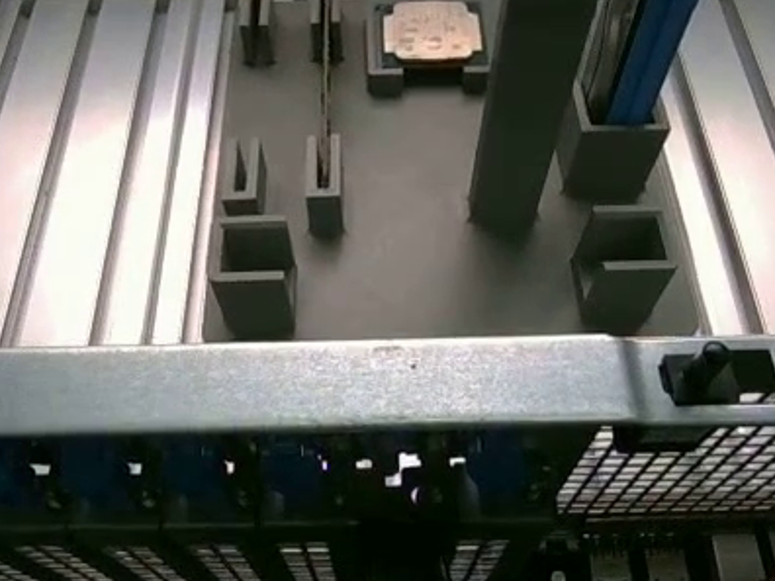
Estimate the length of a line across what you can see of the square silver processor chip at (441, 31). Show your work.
Actual span ≈ 5.0 cm
Edge pixels: (384, 31), (480, 31)
Span in pixels = 480 - 384 = 96 px
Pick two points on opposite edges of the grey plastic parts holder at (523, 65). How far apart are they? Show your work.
Actual span ≈ 3.1 cm
Edge pixels: (491, 60), (576, 74)
Span in pixels = sqrt((576 - 491)^2 + (74 - 60)^2) = 86 px
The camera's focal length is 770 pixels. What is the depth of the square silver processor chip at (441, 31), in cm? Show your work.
Distance from the camera = focal length * actual span / span in pixels = 770 * 5.0 / 96 = 40.1 cm
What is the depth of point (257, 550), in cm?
18.0
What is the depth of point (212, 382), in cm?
13.1
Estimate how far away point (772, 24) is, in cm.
42.5
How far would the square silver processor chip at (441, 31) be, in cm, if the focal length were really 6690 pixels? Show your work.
Distance from the camera = focal length * actual span / span in pixels = 6690 * 5.0 / 96 = 348.4 cm
